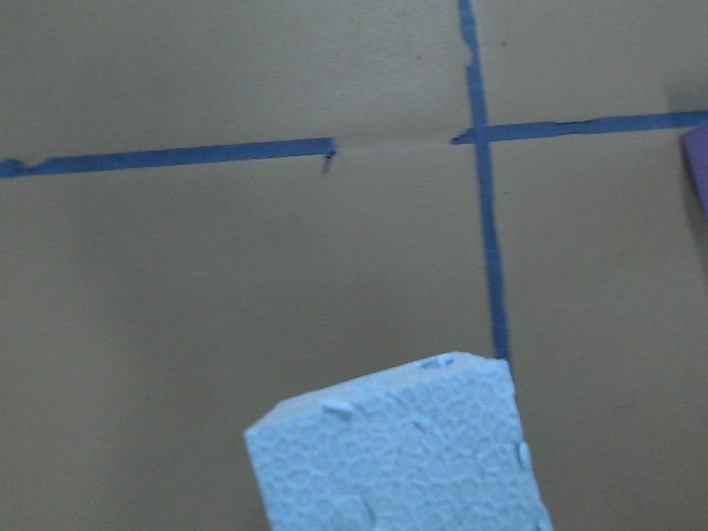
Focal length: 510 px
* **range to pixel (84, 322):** 286 mm
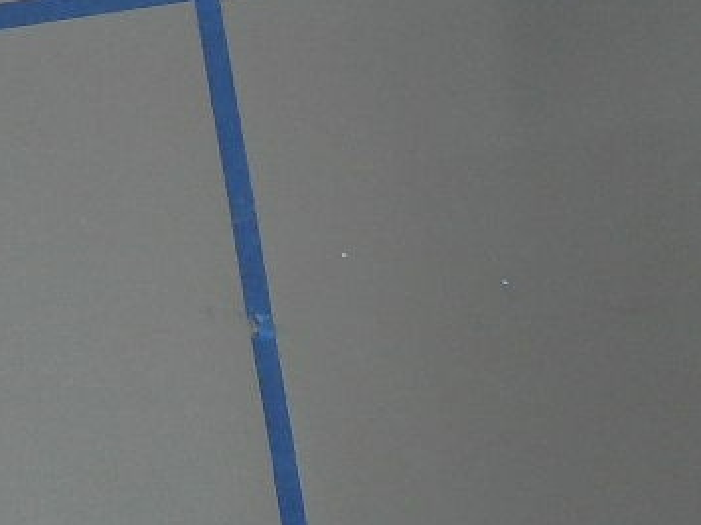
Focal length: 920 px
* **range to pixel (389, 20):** 370 mm
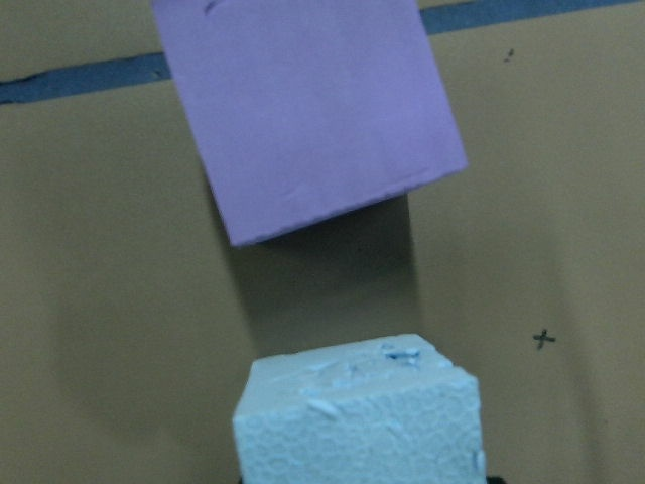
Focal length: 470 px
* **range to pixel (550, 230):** 175 mm
